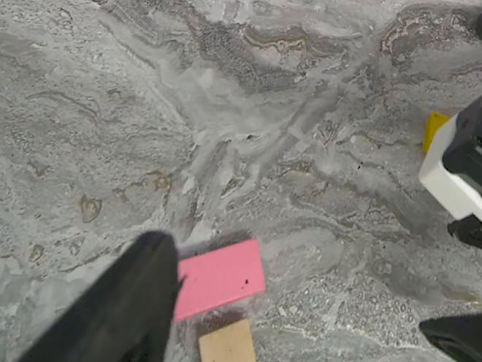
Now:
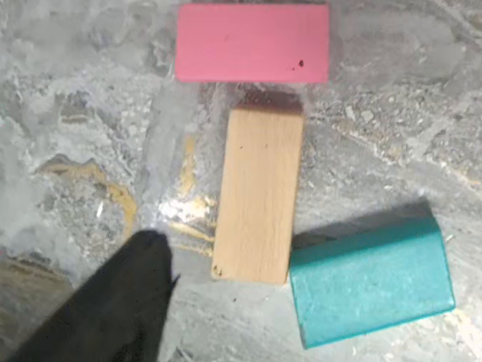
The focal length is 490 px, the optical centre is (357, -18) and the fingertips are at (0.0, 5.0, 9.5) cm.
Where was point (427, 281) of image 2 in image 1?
out of view
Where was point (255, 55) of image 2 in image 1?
[214, 287]
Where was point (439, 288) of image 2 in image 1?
out of view
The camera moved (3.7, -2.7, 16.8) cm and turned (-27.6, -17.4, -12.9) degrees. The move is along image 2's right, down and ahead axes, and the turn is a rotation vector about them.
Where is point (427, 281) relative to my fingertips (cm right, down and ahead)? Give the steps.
Match in image 1: out of view, so can't triangulate
Depth by eye ≈ 19.5 cm
Right of the camera ≈ 2.8 cm
Down from the camera ≈ 11.1 cm
Offset = (right, down, depth) - fingertips = (2.8, 11.1, 19.5) - (0.0, 5.0, 9.5) = (2.8, 6.1, 10.0) cm
If I closed now, would that point be between the fingertips? no
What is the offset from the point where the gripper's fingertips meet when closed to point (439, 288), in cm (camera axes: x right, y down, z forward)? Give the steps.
Match in image 1: out of view, so can't triangulate
Depth by eye ≈ 19.4 cm
Right of the camera ≈ 3.2 cm
Down from the camera ≈ 11.4 cm
Offset = (right, down, depth) - fingertips = (3.2, 11.4, 19.4) - (0.0, 5.0, 9.5) = (3.2, 6.4, 9.9) cm
If I closed now, would that point be between the fingertips? no
